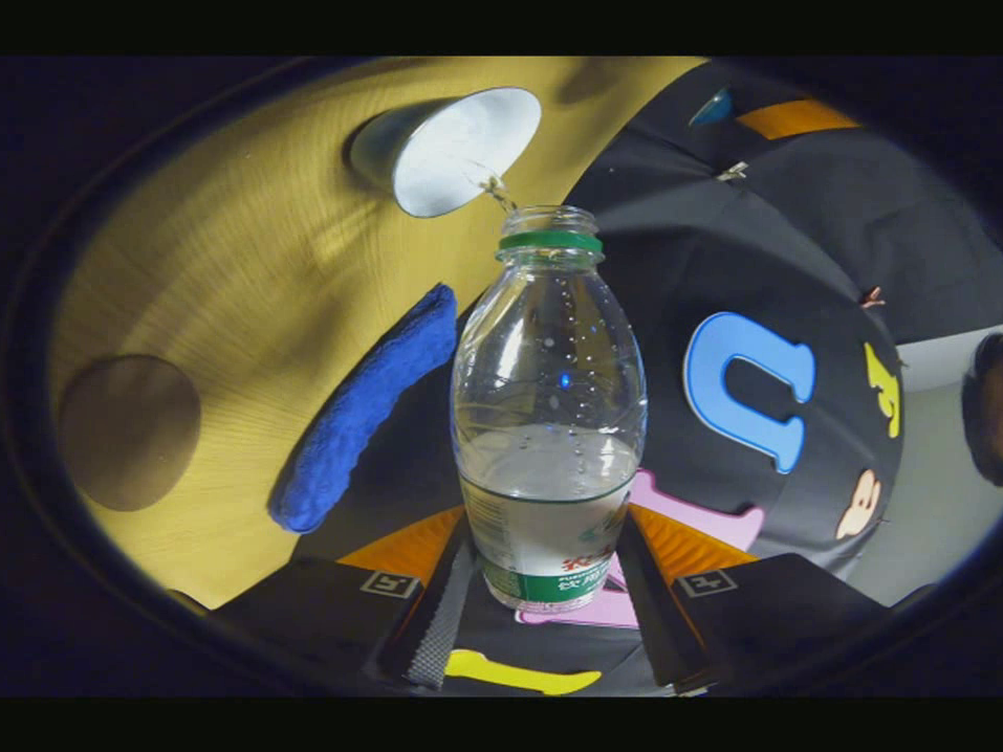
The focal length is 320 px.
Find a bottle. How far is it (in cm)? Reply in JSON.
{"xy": [549, 419], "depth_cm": 8.9}
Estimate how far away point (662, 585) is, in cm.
7.5
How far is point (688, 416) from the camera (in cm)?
46.1
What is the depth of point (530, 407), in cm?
8.9
